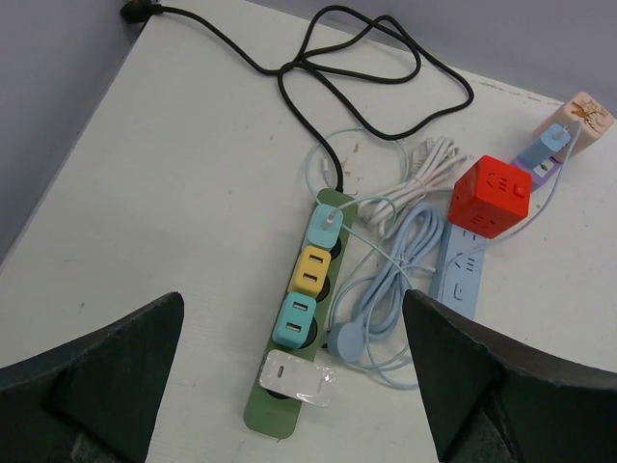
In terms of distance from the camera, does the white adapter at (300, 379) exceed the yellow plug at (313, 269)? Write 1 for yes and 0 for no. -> 0
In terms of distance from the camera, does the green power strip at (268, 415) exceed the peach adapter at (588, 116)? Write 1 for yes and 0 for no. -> 0
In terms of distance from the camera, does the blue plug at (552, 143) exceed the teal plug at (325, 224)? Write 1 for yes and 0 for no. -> 1
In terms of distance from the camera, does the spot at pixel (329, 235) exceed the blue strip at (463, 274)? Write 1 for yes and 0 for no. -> 0
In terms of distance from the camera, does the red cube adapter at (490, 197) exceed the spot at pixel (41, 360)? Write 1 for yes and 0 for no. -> 1
